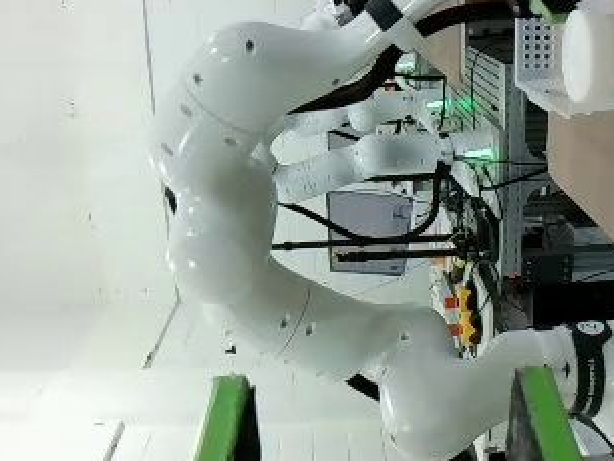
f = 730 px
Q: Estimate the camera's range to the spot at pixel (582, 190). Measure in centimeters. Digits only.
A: 85.4
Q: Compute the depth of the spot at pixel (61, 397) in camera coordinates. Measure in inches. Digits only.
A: 153.1
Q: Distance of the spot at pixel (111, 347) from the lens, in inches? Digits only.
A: 171.1
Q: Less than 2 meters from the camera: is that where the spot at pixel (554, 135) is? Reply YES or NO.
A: YES
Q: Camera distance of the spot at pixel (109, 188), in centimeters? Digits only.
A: 452.5
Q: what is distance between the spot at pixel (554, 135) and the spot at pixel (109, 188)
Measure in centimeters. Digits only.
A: 391.5
